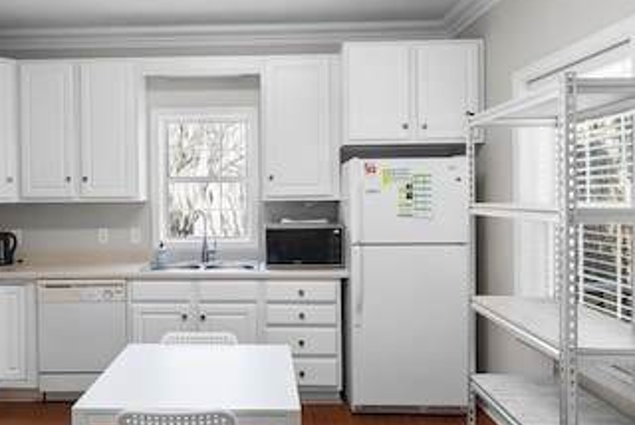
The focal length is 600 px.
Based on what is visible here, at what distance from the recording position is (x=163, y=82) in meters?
4.64

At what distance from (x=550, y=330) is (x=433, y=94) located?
2.18m

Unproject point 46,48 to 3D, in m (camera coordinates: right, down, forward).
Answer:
(-2.11, -1.27, 4.45)

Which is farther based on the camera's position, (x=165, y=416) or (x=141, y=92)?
(x=141, y=92)

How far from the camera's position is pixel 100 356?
156 inches

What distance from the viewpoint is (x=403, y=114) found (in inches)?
166

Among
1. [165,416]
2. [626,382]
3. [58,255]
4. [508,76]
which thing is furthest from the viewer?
[58,255]

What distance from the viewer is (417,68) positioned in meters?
4.20

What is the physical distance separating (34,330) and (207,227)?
150cm

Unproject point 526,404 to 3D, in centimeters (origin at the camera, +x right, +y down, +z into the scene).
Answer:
(88, 83, 273)

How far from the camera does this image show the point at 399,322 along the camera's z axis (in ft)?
13.1

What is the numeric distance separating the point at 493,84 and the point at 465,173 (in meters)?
0.61

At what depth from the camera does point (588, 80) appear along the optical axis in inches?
84.0

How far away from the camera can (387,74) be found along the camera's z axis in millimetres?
4190

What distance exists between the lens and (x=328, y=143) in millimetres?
4406

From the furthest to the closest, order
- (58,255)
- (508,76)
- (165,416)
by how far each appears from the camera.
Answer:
(58,255) → (508,76) → (165,416)

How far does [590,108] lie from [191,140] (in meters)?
2.95

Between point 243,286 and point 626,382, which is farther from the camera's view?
point 243,286

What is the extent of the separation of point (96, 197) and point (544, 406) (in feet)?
10.5

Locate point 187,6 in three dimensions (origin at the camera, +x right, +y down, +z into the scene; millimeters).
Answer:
(-893, -1388, 3999)

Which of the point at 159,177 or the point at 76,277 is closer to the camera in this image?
the point at 76,277

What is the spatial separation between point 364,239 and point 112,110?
2048 millimetres

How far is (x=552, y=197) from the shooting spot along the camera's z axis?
3467mm
